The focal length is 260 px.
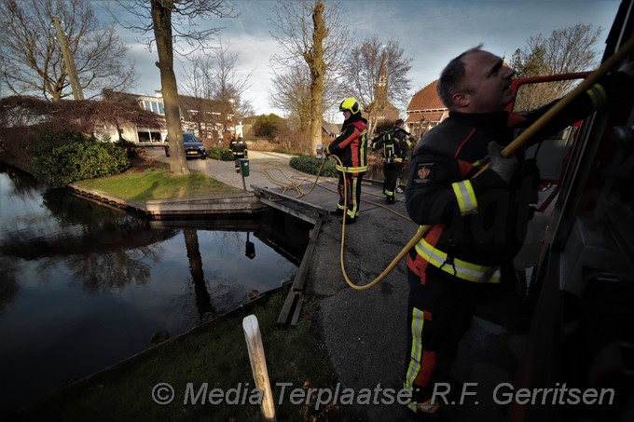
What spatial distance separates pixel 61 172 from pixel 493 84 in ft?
55.5

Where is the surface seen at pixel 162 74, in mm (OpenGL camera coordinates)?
(-6107, 5387, -10156)

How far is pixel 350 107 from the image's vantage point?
14.3ft

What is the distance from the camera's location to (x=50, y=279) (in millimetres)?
5516

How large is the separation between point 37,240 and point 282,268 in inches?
288

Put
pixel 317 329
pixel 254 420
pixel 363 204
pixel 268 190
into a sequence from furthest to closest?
1. pixel 268 190
2. pixel 363 204
3. pixel 317 329
4. pixel 254 420

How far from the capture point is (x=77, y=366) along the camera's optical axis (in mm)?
3502

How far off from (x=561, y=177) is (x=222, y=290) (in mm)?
5869

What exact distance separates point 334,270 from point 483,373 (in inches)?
82.1

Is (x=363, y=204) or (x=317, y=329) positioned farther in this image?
(x=363, y=204)

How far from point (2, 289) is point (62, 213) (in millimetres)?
5793

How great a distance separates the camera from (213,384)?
8.22 feet

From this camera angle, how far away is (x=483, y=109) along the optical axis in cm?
138

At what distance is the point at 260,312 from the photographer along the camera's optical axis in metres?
3.58

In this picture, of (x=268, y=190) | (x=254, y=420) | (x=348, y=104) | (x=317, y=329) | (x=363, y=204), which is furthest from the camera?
(x=268, y=190)

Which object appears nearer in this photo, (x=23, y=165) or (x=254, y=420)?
(x=254, y=420)

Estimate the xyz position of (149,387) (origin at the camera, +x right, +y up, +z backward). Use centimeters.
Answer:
(-170, -179, -261)

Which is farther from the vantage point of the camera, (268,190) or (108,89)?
(108,89)

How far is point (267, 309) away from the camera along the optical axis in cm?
366

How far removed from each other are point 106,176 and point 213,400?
582 inches

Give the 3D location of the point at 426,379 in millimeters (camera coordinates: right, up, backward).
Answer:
(747, -1150, -1749)

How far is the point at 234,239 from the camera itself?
7816 mm

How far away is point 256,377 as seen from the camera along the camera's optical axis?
1.66 metres
